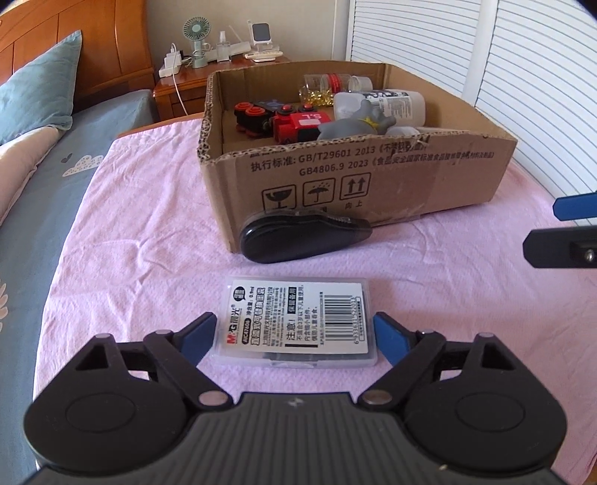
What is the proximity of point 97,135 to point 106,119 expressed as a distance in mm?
100

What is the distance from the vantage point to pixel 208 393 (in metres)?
0.06

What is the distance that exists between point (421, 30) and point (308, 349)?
0.92 metres

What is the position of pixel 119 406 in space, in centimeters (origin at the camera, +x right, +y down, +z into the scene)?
(-4.2, 3.7, 4.8)

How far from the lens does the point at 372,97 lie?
23.1cm

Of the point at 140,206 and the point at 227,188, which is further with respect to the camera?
the point at 140,206

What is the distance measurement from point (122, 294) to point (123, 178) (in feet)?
0.51

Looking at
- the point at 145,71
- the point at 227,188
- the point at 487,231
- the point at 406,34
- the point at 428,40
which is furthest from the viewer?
the point at 145,71

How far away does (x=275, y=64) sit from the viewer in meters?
0.30

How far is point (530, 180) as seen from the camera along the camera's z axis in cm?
27.1

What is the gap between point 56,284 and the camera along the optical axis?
0.17 meters

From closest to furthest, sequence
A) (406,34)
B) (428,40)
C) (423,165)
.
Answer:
1. (423,165)
2. (428,40)
3. (406,34)

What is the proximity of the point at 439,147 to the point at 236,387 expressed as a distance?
191mm

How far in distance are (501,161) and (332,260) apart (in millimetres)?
174

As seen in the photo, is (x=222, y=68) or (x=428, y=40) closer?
(x=428, y=40)

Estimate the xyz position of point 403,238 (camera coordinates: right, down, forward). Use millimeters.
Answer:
(82, -9, 200)

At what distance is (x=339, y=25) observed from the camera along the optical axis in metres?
0.94

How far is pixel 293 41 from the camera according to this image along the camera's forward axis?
0.98 m

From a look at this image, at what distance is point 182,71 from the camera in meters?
0.78

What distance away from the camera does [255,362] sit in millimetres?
139

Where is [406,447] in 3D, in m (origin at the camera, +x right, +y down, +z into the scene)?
(0.022, 0.039, 0.042)

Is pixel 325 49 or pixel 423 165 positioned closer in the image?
pixel 423 165

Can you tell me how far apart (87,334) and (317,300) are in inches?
6.24
